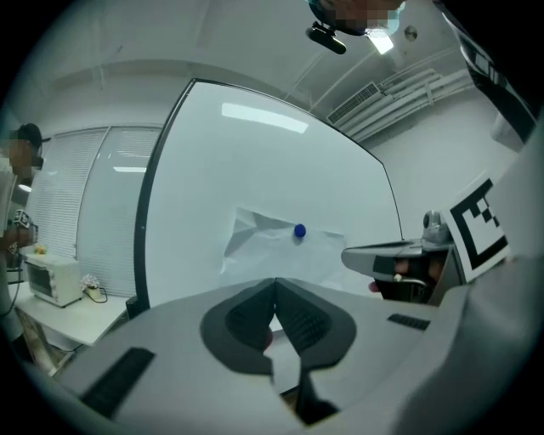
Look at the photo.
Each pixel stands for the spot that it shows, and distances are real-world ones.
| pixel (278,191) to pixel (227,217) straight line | 119 millimetres |
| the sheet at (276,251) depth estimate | 236 millimetres |
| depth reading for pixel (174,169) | 187 millimetres |
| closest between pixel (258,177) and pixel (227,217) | Pixel (227,217) |
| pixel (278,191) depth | 268 millimetres |
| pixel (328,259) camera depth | 283 millimetres |
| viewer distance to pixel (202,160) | 213 millimetres |
